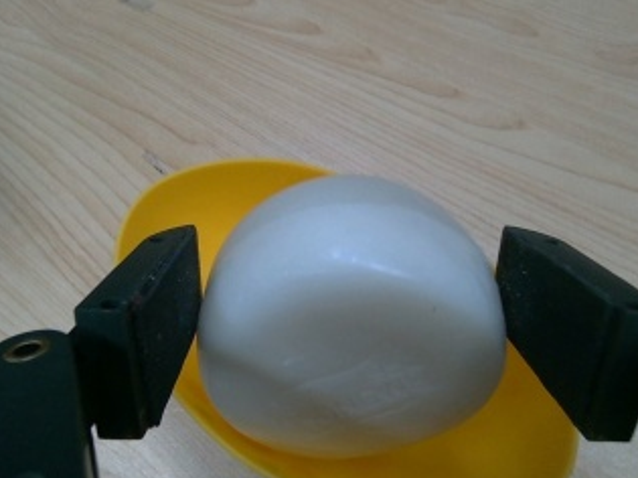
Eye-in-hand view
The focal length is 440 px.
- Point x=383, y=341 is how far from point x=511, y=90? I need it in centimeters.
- From point x=511, y=90 to point x=383, y=341 it is 18 cm.
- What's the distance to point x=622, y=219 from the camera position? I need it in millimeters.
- In this image, the depth of point x=622, y=219 is roughly 176 mm.
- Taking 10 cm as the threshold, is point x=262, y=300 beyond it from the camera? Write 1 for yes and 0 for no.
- 0
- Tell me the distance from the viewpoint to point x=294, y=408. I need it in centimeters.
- The camera is separated from point x=294, y=408 by 8 cm.
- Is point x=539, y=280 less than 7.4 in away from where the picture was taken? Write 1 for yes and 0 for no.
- 1
